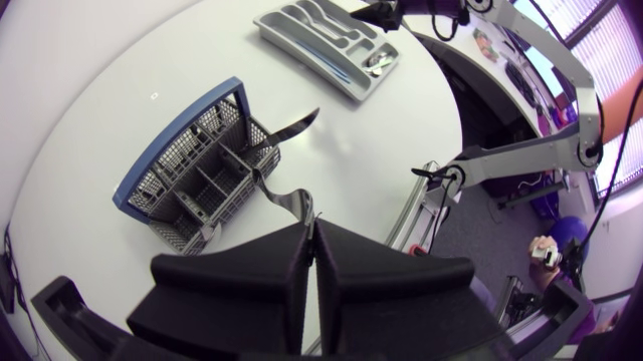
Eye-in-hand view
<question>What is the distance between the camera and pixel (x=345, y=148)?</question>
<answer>I'd estimate 48.8 centimeters.</answer>
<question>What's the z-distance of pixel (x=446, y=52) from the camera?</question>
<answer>Around 170.6 centimeters.</answer>
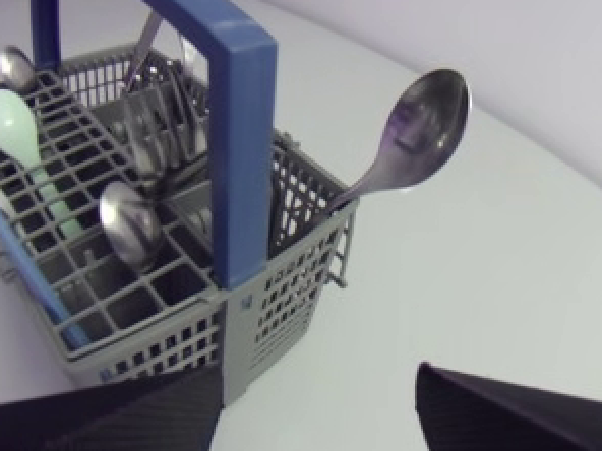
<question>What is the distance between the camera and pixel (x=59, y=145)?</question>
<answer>I'd estimate 21.2 centimeters.</answer>
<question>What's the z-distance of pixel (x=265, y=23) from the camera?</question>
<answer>Around 69.9 centimeters.</answer>
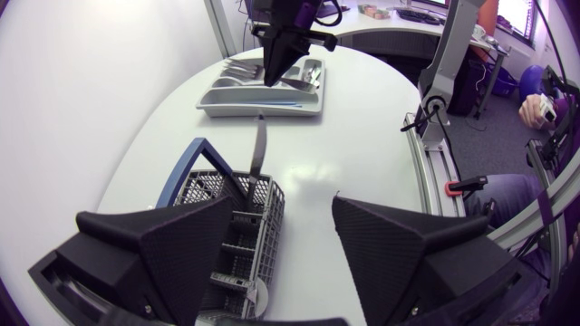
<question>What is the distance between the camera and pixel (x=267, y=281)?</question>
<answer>I'd estimate 26.9 centimeters.</answer>
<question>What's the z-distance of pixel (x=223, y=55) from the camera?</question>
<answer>Around 91.3 centimeters.</answer>
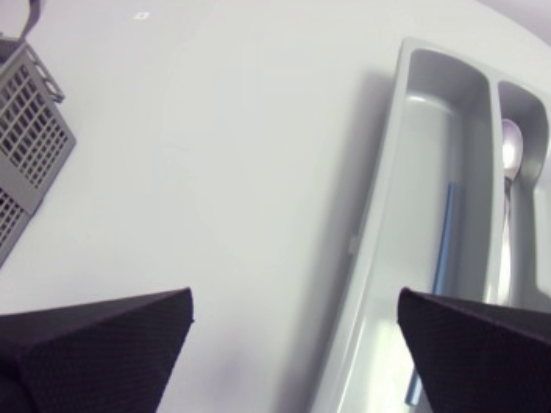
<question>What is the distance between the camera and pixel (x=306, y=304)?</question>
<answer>I'd estimate 22.7 centimeters.</answer>
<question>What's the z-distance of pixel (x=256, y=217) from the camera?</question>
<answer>Around 25.6 centimeters.</answer>
